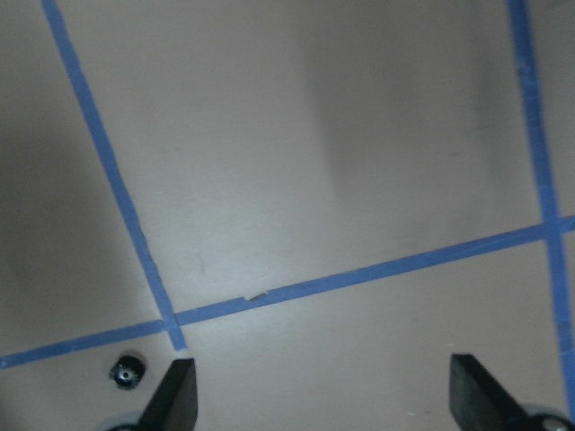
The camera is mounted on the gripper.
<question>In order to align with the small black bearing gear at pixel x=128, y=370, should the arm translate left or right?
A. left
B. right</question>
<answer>A</answer>
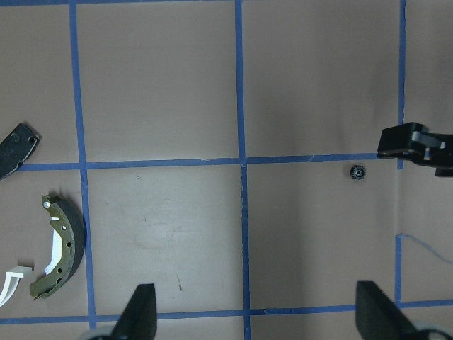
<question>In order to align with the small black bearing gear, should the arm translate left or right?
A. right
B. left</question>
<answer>A</answer>
